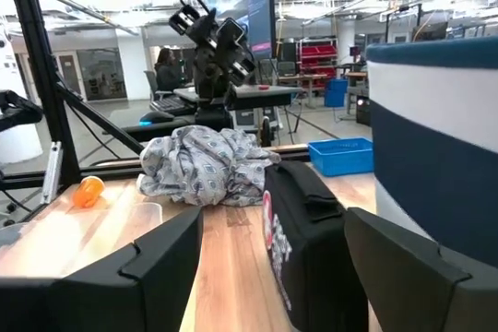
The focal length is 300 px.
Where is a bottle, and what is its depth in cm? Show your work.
Position in the image: (87, 194)
Endpoints: (80, 206), (97, 177)
Span in pixels = √((97 - 80)² + (206 - 177)²) = 34 px
Physical span ≈ 6.9 cm
Depth = focal length × physical span / span in pixels = 300 × 6.9 / 34 = 60.9 cm
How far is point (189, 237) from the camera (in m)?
0.087
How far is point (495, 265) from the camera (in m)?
0.133
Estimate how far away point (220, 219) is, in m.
0.518
